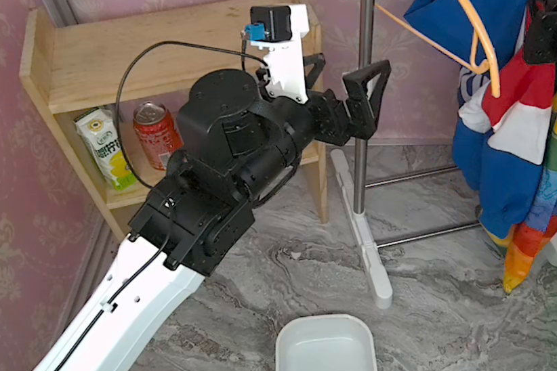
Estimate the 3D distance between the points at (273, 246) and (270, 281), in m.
0.080
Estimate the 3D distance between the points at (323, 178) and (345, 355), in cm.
32.4
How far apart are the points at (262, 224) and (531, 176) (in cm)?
58.0
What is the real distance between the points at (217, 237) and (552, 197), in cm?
52.2
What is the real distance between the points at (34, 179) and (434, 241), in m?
0.778
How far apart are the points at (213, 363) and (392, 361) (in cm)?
31.6
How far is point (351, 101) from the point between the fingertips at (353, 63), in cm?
9.7
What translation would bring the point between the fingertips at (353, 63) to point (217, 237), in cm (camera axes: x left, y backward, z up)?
12.0, 13.8, -18.5
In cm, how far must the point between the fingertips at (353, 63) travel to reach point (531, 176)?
31.7
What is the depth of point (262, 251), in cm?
103.6
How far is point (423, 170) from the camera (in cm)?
116.7
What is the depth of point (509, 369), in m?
0.879
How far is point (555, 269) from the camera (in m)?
1.003
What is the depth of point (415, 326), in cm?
93.4
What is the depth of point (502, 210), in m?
0.797
